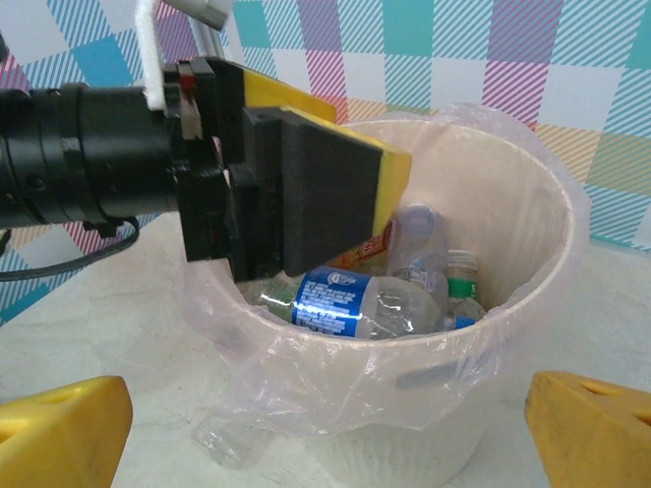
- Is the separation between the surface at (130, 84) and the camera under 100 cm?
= Yes.
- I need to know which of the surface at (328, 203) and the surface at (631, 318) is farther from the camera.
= surface at (631, 318)
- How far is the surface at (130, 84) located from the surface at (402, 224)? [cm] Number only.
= 68
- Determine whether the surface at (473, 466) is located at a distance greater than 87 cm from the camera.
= No.
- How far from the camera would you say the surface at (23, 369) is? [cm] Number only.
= 60
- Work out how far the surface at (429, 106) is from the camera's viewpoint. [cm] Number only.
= 70
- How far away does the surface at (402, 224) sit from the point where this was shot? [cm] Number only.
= 39
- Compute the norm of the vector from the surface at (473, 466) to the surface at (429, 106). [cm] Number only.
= 55
